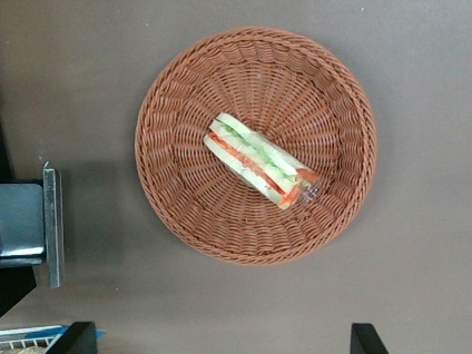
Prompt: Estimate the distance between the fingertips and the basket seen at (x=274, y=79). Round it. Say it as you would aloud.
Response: forty-two centimetres

